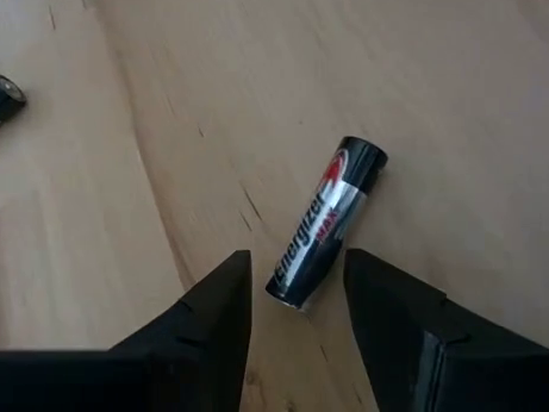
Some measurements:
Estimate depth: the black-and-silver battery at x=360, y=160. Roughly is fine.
11 cm.
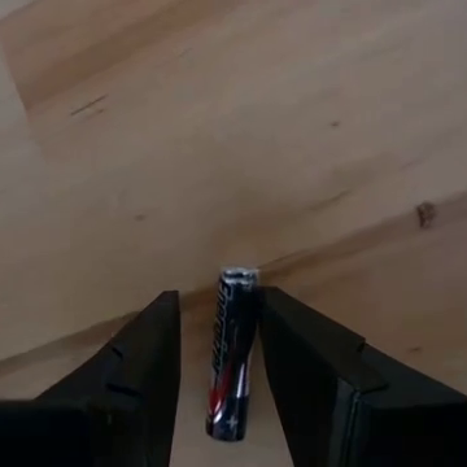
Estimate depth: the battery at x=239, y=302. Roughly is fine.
11 cm.
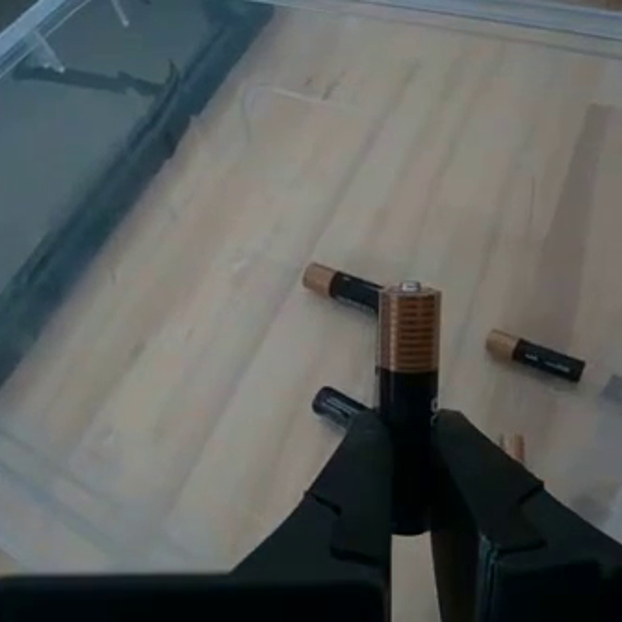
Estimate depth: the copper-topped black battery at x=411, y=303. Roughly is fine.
10 cm.
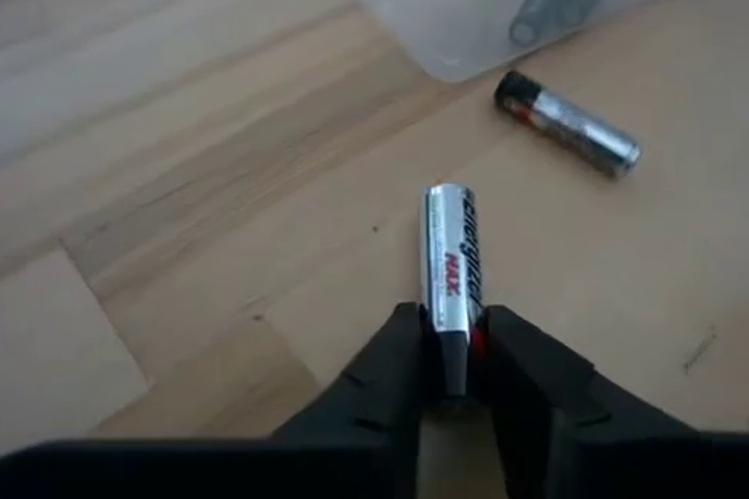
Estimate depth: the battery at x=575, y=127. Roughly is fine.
11 cm.
